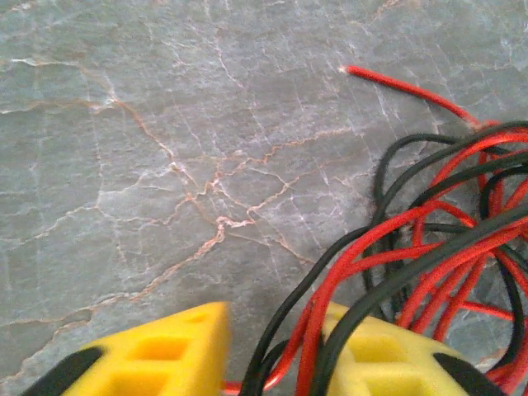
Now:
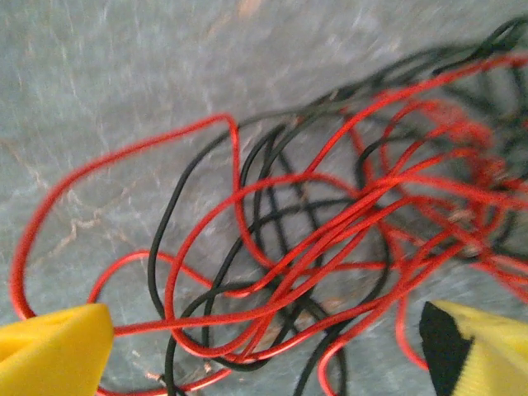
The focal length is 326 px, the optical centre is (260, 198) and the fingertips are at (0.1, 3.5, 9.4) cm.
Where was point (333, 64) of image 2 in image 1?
[507, 71]
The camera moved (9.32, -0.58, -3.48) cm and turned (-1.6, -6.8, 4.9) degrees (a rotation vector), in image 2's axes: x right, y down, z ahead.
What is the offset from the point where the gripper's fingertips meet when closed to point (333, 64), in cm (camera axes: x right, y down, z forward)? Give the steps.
In image 1: (507, 71)
Lens distortion: small
Corrected for the turn = (507, 71) rotated by (1.6, 6.8, -4.9) degrees = (564, 21)
Shift in x = 564 - 333 = 231 px
Pixels from centre = 564 - 260 = 304 px
Depth = (focal length * move right - pixels from centre * move ahead) / shift = (326 * 9.32 - 304 * (-3.48)) / 231 = (3038.32 - (-1057.92)) / 231 = 4096.24 / 231 = 17.7 cm
Right of the camera = (x - centre x) * depth / focal length = (333 - 260) * 17.7 / 326 = 4.0 cm
Down from the camera = (y - centre y) * depth / focal length = (64 - 198) * 17.7 / 326 = -7.3 cm
Offset = (right, down, depth) - fingertips = (4.0, -7.3, 17.7) - (0.1, 3.5, 9.4) = (3.9, -10.8, 8.3) cm
If I closed now, would that point be between the fingertips? no
